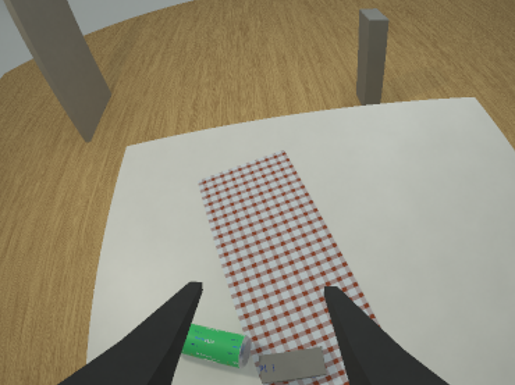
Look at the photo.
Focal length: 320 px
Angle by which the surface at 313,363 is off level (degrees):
0
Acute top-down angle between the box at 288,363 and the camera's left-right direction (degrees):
5
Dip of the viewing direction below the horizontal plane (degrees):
51
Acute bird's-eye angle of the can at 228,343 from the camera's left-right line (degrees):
13
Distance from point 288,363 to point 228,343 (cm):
9
